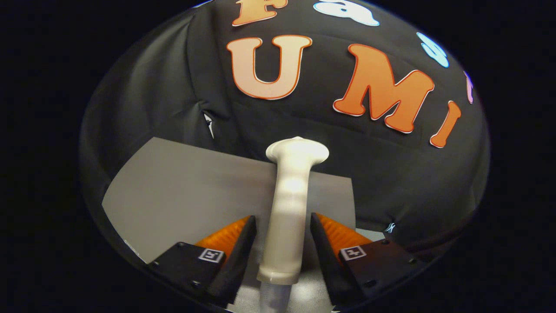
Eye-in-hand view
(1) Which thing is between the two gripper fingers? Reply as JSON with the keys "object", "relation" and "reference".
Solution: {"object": "cream-coloured handle", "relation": "between", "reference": "the two gripper fingers"}
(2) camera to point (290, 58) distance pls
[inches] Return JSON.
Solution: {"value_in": 13.1}
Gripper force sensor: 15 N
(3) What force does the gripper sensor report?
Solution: 15 N
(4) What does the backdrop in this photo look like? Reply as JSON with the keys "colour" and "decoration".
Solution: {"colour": "black", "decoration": "colourful letters"}
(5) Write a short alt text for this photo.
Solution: Gripper around a cream-coloured handle
